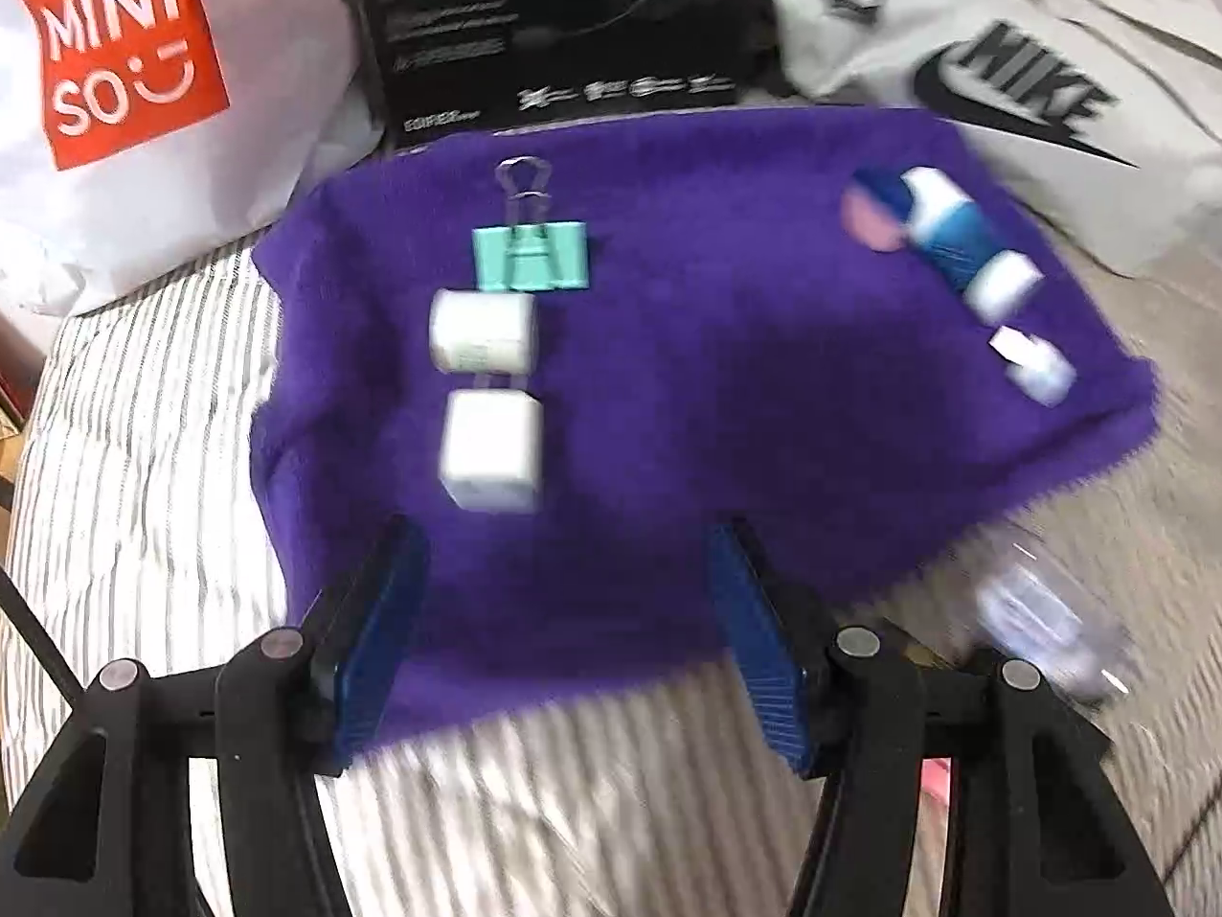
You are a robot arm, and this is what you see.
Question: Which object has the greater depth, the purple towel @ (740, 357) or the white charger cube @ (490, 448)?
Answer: purple towel

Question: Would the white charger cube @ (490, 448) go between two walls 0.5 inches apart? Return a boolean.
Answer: False

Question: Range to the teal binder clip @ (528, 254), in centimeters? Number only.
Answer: 22.6

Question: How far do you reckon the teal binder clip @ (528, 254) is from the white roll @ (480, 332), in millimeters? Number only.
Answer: 48

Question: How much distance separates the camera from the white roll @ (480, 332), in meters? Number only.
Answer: 0.194

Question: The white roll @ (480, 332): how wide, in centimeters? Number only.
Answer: 3.6

